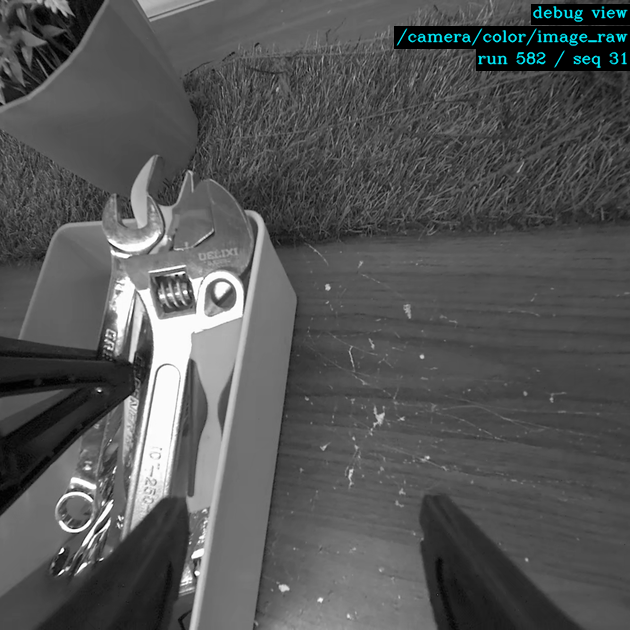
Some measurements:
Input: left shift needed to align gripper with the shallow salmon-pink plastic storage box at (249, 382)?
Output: Yes
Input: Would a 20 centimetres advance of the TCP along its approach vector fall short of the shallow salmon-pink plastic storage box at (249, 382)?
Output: No
